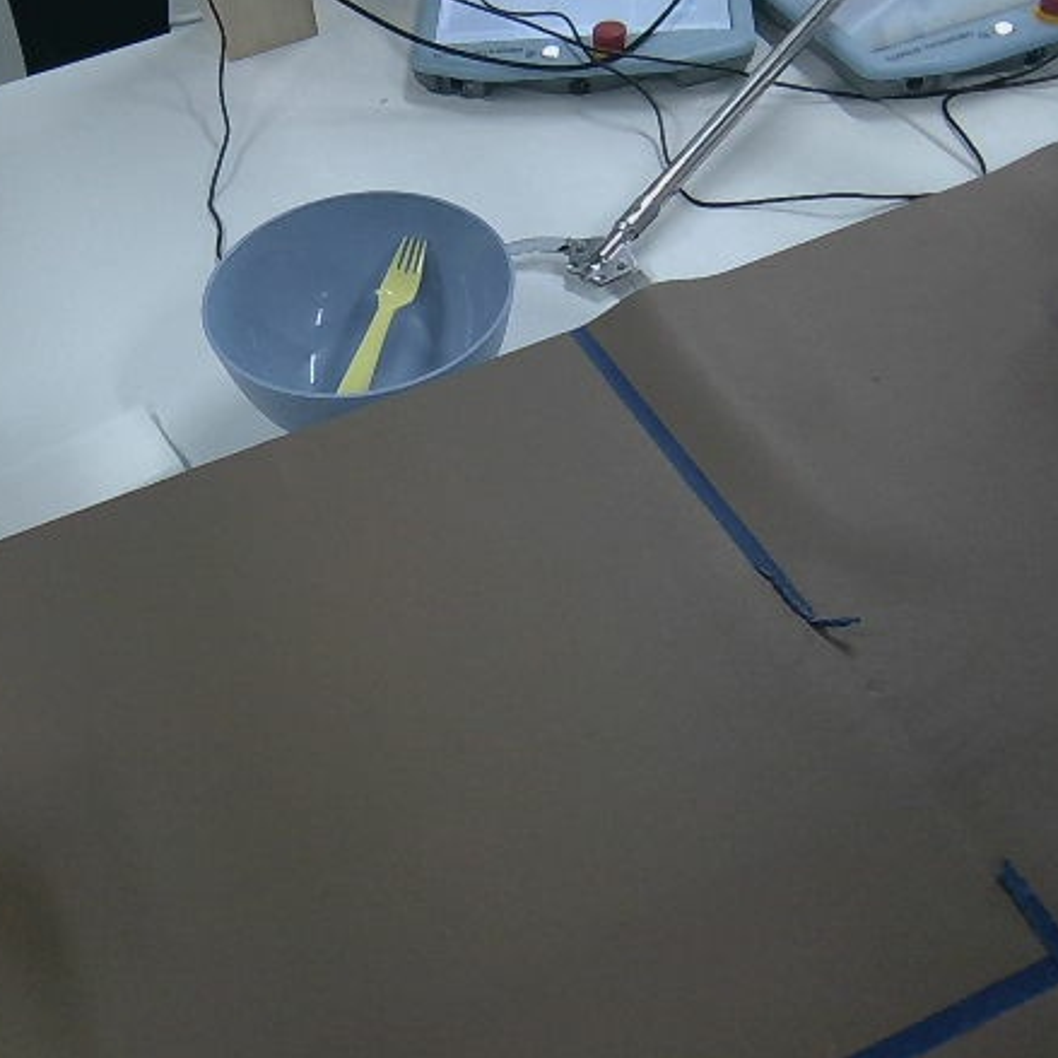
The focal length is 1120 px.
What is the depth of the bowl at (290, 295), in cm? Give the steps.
Actual size ≈ 19.9 cm
Opposite edges: (214, 349), (501, 243)
Size in the image = √((501 - 214)² + (349 - 243)²) = 306 px
Distance = focal length · actual size / size in the image = 1120 · 19.9 / 306 = 72.8 cm
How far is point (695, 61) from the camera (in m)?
0.95
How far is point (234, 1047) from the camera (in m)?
0.41
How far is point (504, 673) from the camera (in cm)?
50.3
